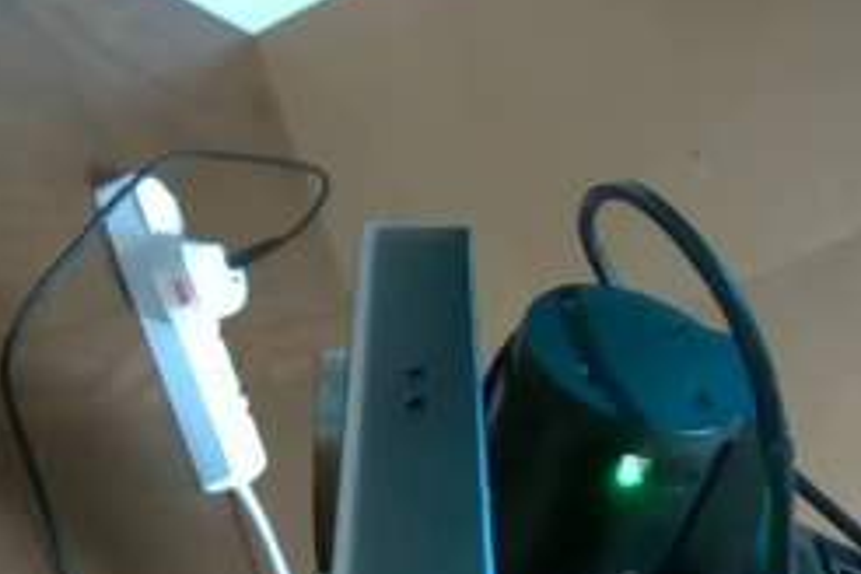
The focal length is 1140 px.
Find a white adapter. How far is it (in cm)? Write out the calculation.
Position in the image: (190, 288)
Opposite edges: (145, 179), (258, 474)
Size in pixels = √((258 - 145)² + (474 - 179)²) = 316 px
Physical size ≈ 20.2 cm
Depth = focal length · physical size / size in pixels = 1140 · 20.2 / 316 = 72.9 cm
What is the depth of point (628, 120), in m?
1.035
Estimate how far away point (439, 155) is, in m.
1.083
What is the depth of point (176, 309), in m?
0.702
